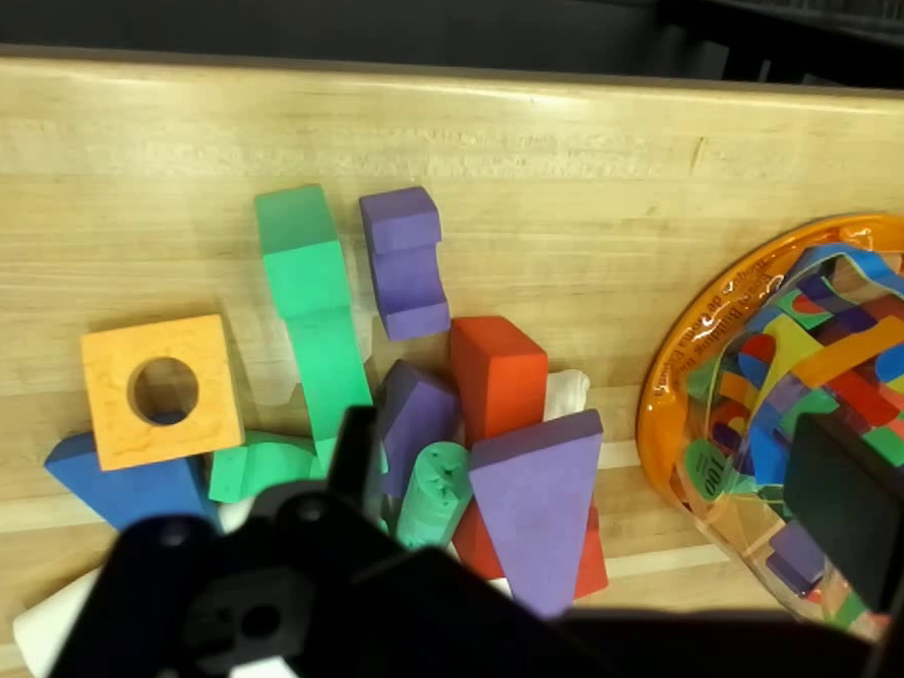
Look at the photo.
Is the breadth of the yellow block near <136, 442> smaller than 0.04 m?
No
